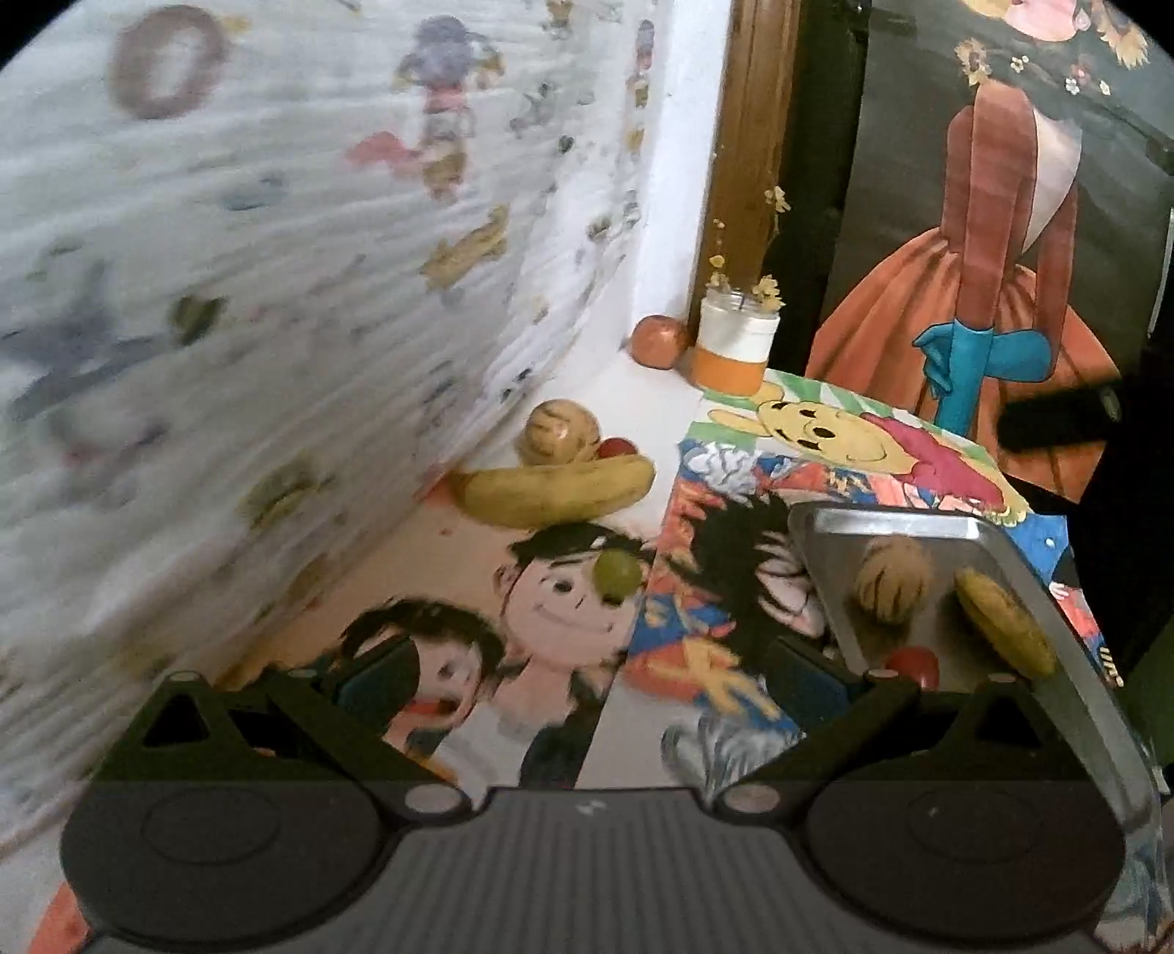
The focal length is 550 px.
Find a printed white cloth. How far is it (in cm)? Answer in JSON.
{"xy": [279, 294], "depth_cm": 14.0}
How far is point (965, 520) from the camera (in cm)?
35.6
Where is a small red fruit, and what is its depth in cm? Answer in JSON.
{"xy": [618, 446], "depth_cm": 37.0}
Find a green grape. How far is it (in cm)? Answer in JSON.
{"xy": [617, 573], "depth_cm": 27.8}
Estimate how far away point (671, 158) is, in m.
0.528
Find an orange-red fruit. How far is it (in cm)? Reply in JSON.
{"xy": [659, 342], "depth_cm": 56.4}
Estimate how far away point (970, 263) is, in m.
0.605
